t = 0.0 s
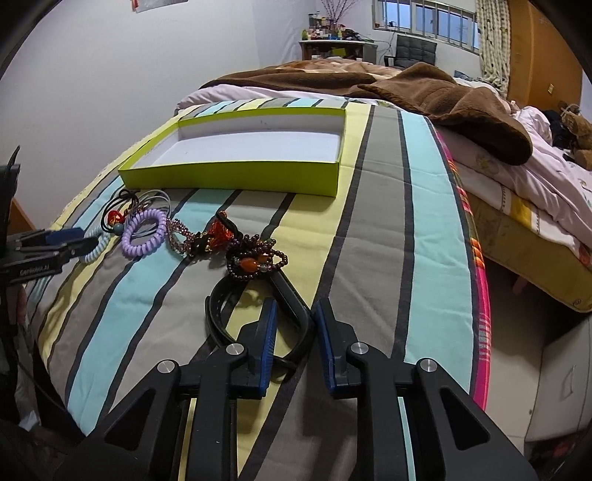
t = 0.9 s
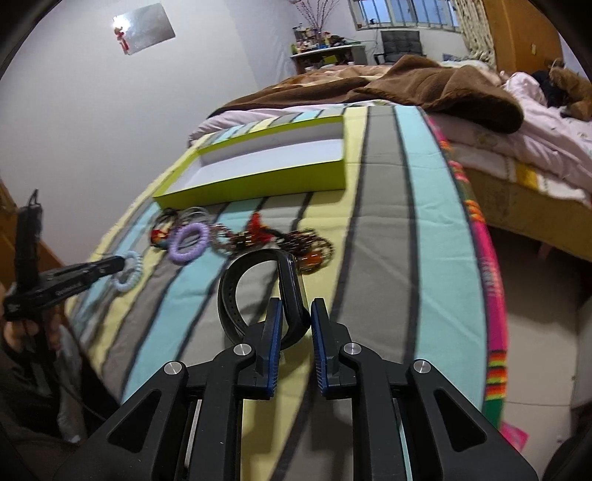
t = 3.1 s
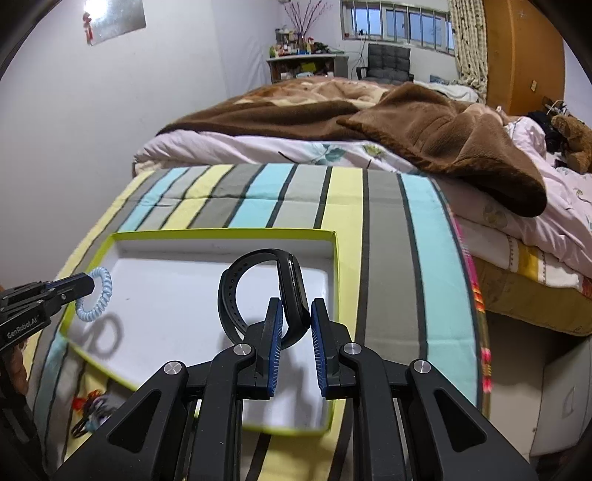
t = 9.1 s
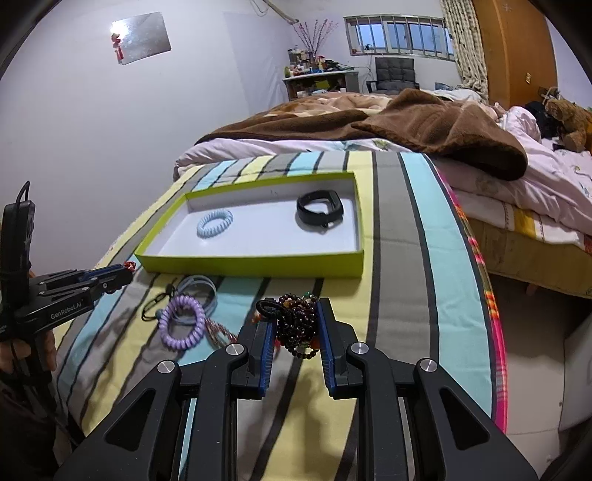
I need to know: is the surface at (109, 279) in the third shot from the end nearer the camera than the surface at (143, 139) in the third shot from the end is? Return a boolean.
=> True
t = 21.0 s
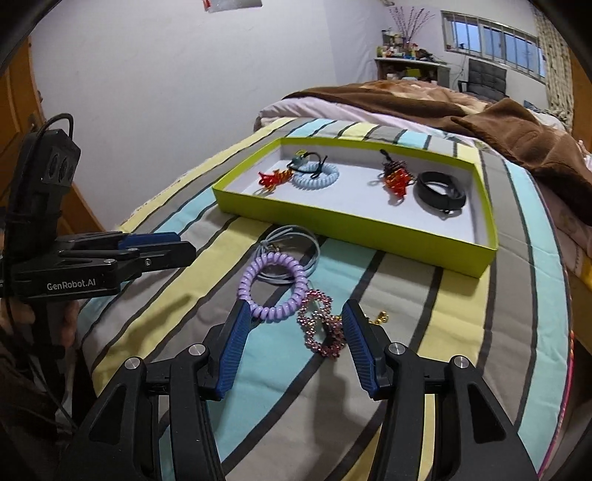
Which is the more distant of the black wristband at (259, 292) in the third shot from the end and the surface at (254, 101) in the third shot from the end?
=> Probably the surface at (254, 101) in the third shot from the end.
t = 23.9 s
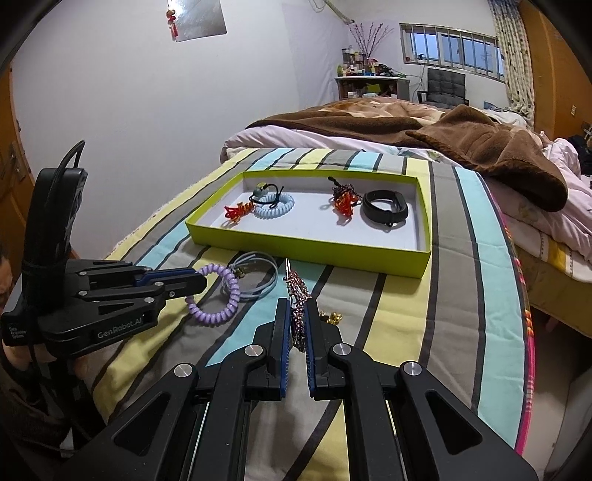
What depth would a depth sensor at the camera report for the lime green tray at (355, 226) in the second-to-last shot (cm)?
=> Close to 17 cm.
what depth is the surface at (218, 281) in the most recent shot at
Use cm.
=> It's roughly 23 cm from the lens.
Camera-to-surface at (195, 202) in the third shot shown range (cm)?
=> Roughly 29 cm.
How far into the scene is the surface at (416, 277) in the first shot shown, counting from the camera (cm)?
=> About 13 cm.
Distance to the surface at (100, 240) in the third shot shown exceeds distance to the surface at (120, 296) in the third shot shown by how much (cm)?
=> I'd say 8 cm.
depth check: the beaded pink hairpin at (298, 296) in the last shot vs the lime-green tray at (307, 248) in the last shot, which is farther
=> The lime-green tray is the more distant one.
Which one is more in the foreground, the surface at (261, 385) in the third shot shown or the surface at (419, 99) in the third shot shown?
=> Should be the surface at (261, 385) in the third shot shown.
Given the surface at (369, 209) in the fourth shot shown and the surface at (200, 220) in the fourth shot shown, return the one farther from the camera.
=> My answer is the surface at (200, 220) in the fourth shot shown.
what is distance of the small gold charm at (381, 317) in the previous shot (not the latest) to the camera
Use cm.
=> I'd say 14 cm.
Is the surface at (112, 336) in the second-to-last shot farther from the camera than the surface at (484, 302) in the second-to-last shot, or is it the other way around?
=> The farther one is the surface at (112, 336) in the second-to-last shot.
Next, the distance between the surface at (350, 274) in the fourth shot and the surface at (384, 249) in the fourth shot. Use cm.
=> The distance is about 5 cm.
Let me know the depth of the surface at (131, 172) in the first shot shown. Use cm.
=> About 22 cm from the camera.
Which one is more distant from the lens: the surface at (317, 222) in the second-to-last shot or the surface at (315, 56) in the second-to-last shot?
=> The surface at (315, 56) in the second-to-last shot is deeper.
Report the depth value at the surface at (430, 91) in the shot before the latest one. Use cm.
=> Somewhere near 80 cm.
